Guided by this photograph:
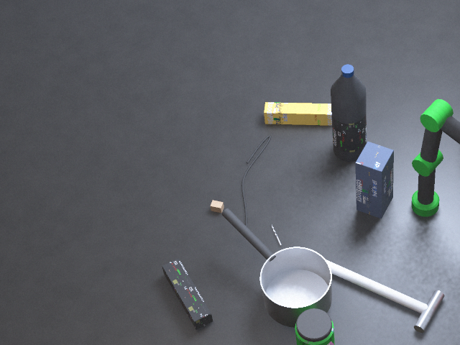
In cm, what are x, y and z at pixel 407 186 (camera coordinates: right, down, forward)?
(45.5, 3.6, 303.9)

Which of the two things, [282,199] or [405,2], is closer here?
[282,199]

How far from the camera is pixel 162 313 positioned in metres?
2.878

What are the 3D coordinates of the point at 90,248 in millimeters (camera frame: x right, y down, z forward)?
(-354, 193, 3018)

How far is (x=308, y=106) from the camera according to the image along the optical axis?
3.173 m

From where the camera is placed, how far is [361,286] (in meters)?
2.856

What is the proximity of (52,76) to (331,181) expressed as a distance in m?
0.891

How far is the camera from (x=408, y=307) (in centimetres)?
280.7

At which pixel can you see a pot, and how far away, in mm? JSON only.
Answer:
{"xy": [290, 278], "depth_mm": 2899}

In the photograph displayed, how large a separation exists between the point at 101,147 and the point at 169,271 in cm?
48.4

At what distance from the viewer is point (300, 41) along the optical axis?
3.388 metres

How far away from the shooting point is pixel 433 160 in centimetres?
281.4

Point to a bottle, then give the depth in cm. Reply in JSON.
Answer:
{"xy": [348, 115], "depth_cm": 295.8}

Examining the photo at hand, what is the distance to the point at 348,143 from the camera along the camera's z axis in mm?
3046

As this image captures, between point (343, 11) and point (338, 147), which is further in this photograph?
point (343, 11)

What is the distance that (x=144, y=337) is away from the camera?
2842 millimetres

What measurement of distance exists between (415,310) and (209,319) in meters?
0.490

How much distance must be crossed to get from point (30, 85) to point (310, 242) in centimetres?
97.6

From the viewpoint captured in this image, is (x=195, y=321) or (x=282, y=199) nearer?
(x=195, y=321)
